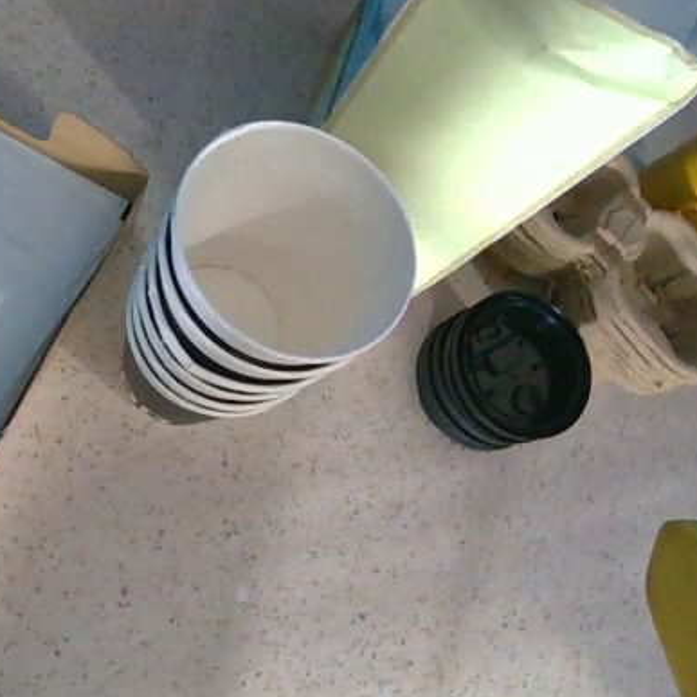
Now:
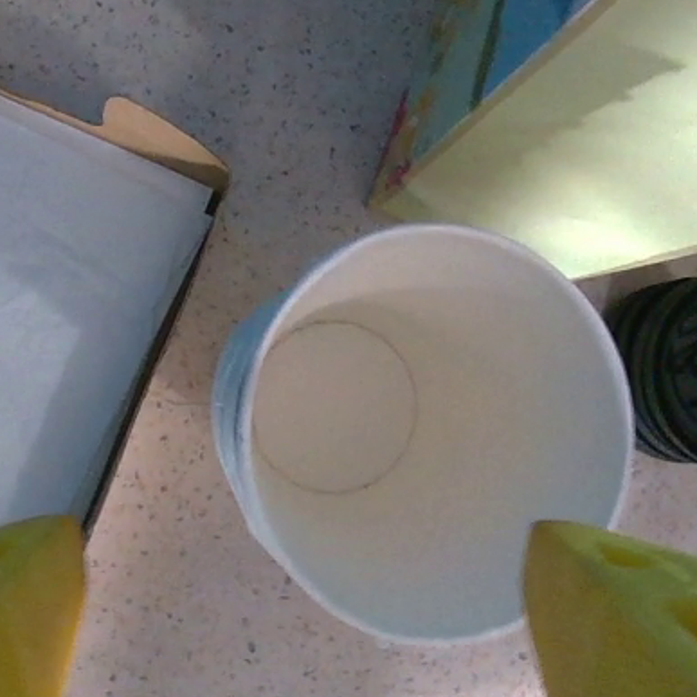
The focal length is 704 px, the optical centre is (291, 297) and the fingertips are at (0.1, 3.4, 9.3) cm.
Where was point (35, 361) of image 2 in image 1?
out of view
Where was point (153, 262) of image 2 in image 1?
[73, 251]
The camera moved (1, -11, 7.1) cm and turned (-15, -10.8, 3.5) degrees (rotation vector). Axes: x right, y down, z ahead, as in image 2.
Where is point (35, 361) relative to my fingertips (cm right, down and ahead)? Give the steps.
In image 1: out of view, so can't triangulate
Depth by eye ≈ 31.5 cm
Right of the camera = (x − centre x) × depth / focal length = (35 − 291) × 31.5 / 704 = -11.5 cm
Down from the camera = (y − centre y) × depth / focal length = (361 − 297) × 31.5 / 704 = 2.9 cm
From the fingertips = (right, down, depth) − fingertips = (-11.5, 2.9, 31.5) − (0.1, 3.4, 9.3) = (-11.6, -0.5, 22.2) cm
Would closing now pinch that exact spot? no
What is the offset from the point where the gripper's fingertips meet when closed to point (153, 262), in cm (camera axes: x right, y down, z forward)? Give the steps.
In image 1: (73, 251)
Lens distortion: small
Without the rotation = (73, 251) rotated by (15, 10.8, -3.5) degrees = (197, 74)
Disparity in y = 74 − 262 = -188 px
Pixels from centre = 74 − 297 = -223 px
Depth = (focal length × move down − pixels from centre × move ahead) / disparity = (704 × (-11) − (-223) × 7.1) / (-188) = (-7744 − (-1583.3)) / (-188) = -6160.7 / (-188) = 32.8 cm
Right of the camera = (x − centre x) × depth / focal length = (153 − 291) × 32.8 / 704 = -6.4 cm
Down from the camera = (y − centre y) × depth / focal length = (262 − 297) × 32.8 / 704 = -1.6 cm
From the fingertips = (right, down, depth) − fingertips = (-6.4, -1.6, 32.8) − (0.1, 3.4, 9.3) = (-6.5, -5.0, 23.5) cm
Would closing now pinch that exact spot? no
